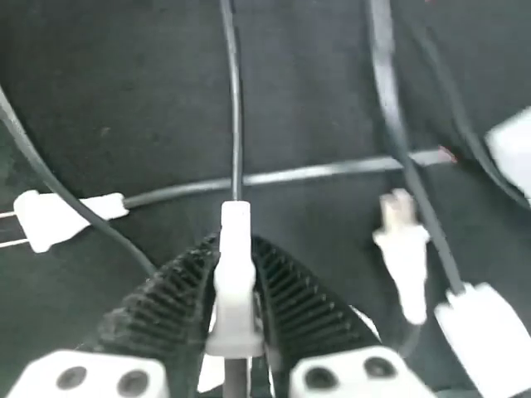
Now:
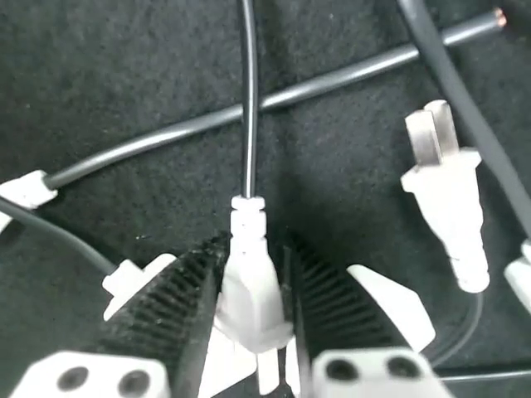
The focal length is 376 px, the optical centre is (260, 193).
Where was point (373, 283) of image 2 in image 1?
hidden
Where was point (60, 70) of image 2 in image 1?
[155, 129]
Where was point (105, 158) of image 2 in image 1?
[170, 193]
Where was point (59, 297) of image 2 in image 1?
[97, 295]
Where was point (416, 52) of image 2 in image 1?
[391, 157]
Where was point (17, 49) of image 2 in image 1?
[128, 110]
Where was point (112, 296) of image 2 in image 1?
hidden
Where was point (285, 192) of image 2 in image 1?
[292, 235]
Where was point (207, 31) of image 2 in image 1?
[261, 122]
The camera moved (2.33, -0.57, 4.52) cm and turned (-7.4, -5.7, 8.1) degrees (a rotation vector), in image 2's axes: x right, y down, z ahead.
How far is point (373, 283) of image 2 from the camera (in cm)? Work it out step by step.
In image 1: hidden, so can't triangulate
Depth by eye ≈ 12.3 cm
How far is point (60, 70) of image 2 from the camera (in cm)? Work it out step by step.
In image 1: (155, 129)
Lens distortion: small
With the camera's turn undone = (155, 129) rotated by (7.4, 5.7, -8.1) degrees = (181, 93)
Disparity in x = 181 − 60 = 121 px
Pixels from centre = 181 − 260 = -79 px
Depth = (focal length × move right − pixels from centre × move ahead) ÷ disparity = (376 × 2.33 − (-79) × 4.52) ÷ 121 = (876.08 − (-357.08)) ÷ 121 = 1233.16 ÷ 121 = 10.2 cm
